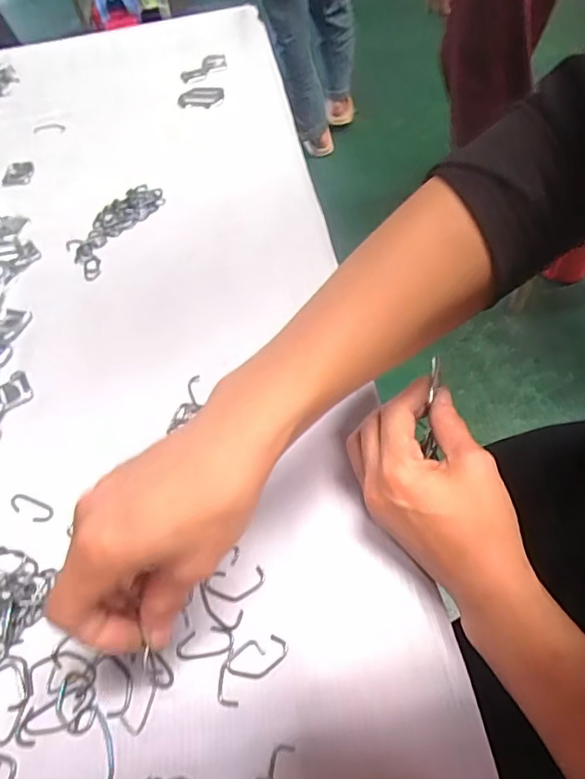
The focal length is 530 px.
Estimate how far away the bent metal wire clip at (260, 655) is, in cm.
28.0
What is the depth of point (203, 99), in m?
0.650
